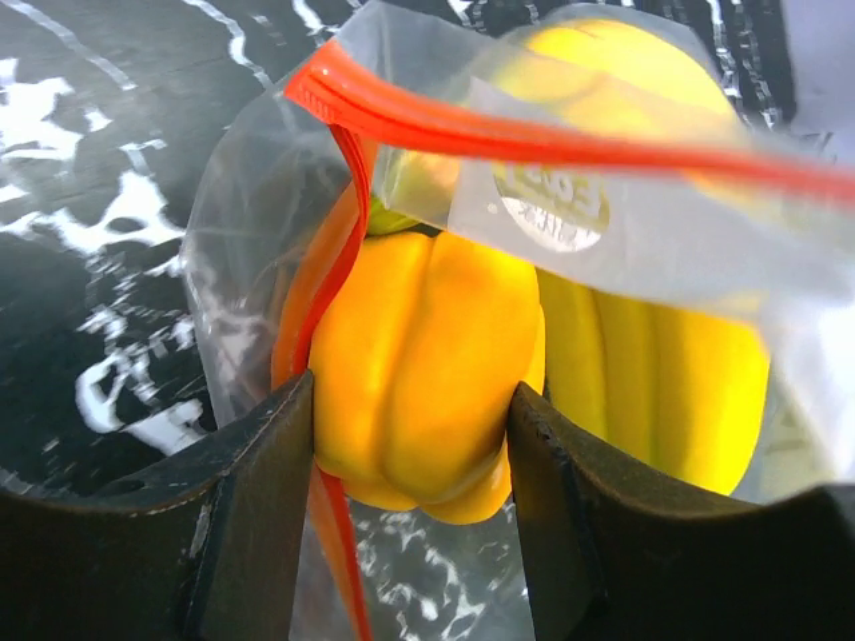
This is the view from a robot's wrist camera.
how long is the thing, the yellow bell pepper at pixel (432, 333)
In cm, please. Just the number.
7.7

the yellow bell pepper at pixel (432, 333) how wide
In cm, please. Just the number.
5.3

